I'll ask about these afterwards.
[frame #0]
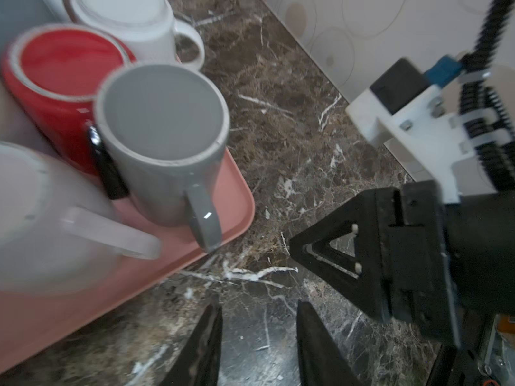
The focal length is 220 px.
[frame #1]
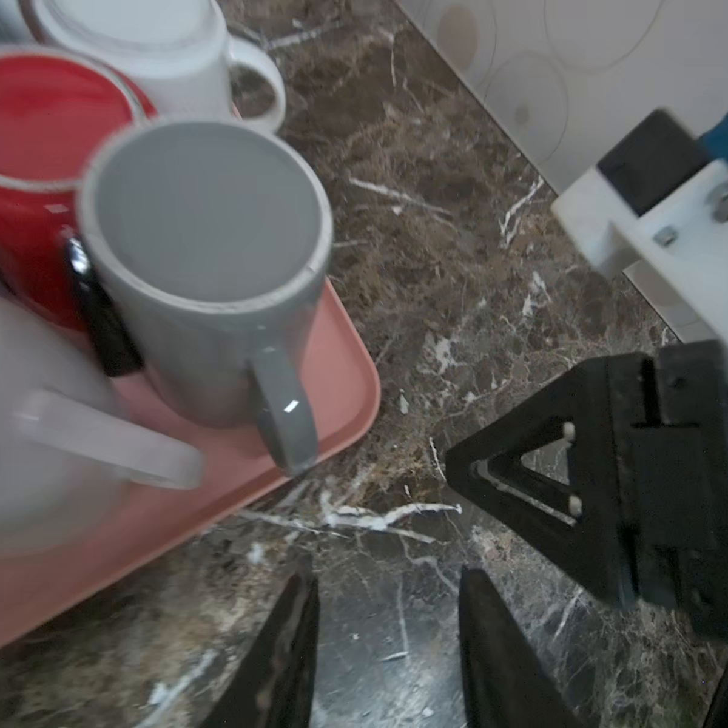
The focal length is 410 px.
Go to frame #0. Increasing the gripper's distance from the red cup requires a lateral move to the right.
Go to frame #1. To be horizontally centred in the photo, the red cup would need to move right.
